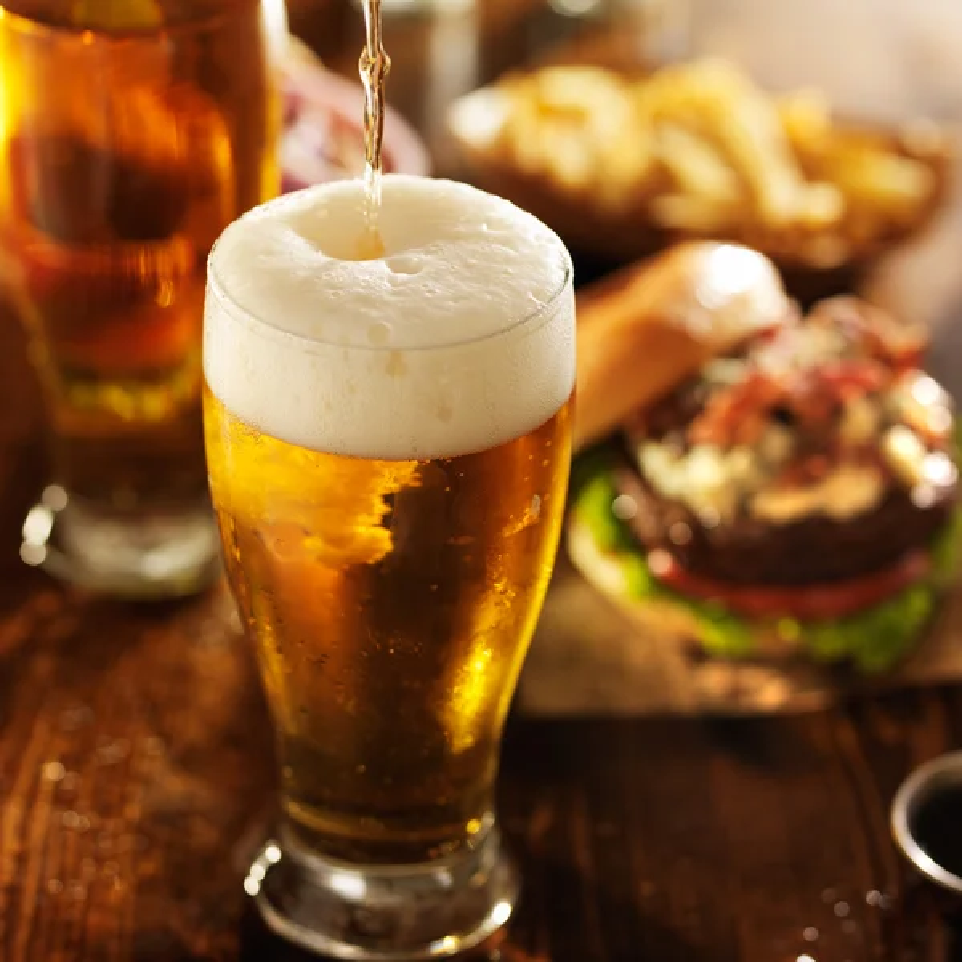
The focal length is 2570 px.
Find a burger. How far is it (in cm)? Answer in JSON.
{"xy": [759, 462], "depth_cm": 77.7}
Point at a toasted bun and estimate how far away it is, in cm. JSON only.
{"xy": [667, 326], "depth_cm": 79.9}
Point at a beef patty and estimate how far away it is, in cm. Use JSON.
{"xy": [781, 541], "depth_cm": 77.2}
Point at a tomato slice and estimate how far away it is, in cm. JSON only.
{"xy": [792, 595], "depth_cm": 78.0}
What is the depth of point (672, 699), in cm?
73.7
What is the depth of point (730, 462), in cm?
77.5
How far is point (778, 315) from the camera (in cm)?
81.8
